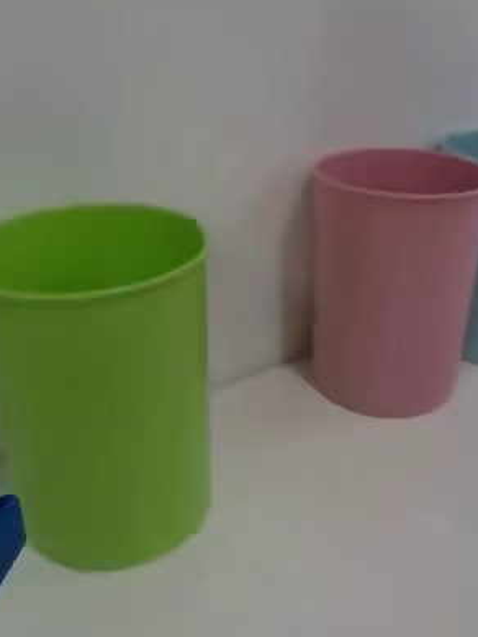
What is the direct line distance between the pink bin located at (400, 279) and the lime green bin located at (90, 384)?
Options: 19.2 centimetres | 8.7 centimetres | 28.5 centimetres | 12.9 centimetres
28.5 centimetres

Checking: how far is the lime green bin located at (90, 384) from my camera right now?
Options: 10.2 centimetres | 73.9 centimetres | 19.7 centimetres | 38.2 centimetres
38.2 centimetres

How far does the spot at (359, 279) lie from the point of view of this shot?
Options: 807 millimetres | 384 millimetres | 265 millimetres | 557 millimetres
557 millimetres

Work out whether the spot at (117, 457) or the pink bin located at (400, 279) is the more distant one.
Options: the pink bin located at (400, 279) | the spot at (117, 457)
the pink bin located at (400, 279)

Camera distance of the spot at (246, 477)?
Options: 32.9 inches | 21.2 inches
21.2 inches

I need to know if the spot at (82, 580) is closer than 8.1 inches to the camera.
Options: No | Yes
No

